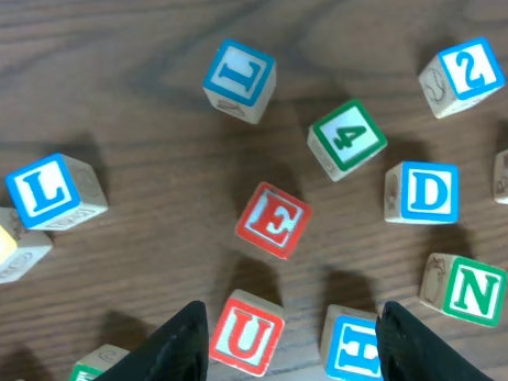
The left/right displacement of the blue block near (430, 178) relative to the tool tip is 7.3 centimeters right.
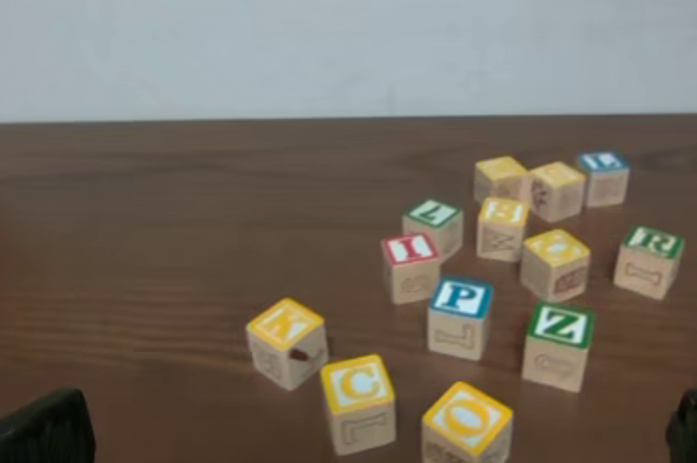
The left/right displacement of the yellow block near (282, 325) relative to the tool tip is 4.8 centimeters left.
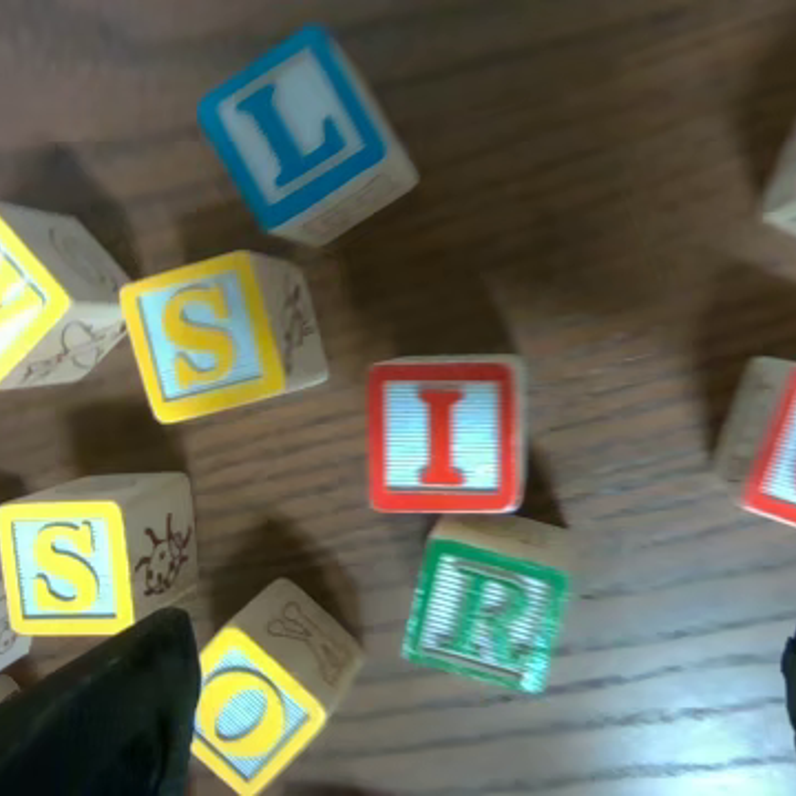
The left/right displacement of the yellow block near (197, 312) relative to the tool tip is 5.8 centimeters left.
